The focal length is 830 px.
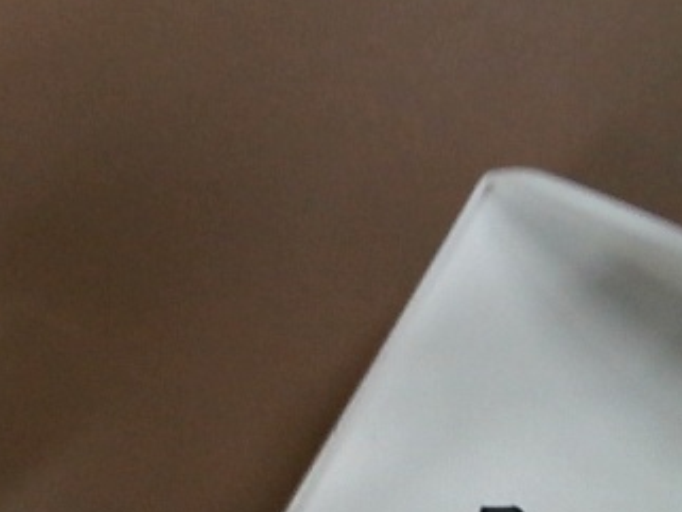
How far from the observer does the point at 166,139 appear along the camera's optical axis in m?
0.378

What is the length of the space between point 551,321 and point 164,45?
0.759 ft

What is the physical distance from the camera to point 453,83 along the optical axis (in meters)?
0.378

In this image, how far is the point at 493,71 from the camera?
37.8 cm

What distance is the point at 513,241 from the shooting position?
23.4 cm

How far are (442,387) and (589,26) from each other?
0.708 feet

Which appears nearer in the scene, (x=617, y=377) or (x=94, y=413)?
(x=617, y=377)

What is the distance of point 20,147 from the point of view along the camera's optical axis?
378 mm

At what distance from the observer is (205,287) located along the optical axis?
1.246 ft

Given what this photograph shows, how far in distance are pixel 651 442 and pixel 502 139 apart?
179 mm

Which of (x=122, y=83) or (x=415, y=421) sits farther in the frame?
(x=122, y=83)

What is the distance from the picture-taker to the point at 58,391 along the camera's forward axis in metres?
0.381

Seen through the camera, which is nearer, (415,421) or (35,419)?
(415,421)

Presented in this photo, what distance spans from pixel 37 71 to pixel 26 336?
0.125 m

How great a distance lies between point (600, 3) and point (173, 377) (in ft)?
0.855

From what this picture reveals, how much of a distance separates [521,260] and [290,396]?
17.6cm

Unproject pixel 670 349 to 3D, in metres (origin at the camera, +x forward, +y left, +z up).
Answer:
(0.232, -0.090, -0.026)

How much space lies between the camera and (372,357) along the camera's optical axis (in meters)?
0.381

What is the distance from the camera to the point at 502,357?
9.35 inches

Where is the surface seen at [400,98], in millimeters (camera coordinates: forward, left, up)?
(378, -27, 73)

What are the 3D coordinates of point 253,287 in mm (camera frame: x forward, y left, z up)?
(380, 41, -15)
